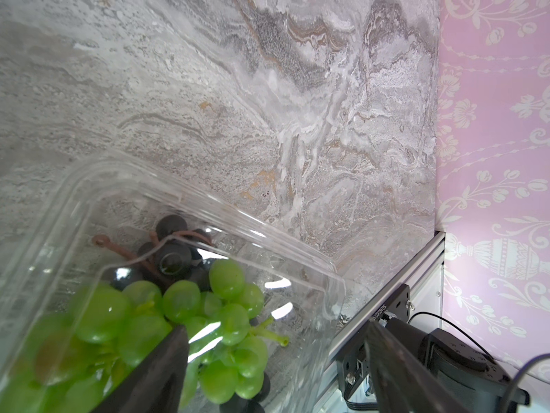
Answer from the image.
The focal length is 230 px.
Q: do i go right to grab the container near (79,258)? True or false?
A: False.
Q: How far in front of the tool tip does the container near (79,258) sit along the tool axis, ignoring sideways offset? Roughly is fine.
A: 0.04 m.
